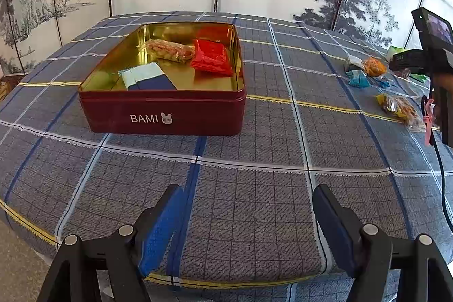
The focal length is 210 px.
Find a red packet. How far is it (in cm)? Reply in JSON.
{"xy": [212, 57], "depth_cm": 30.0}
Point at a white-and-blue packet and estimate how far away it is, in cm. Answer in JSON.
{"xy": [147, 77], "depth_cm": 24.3}
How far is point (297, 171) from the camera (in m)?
0.191
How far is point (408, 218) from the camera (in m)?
0.157
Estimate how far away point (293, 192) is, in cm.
17.3
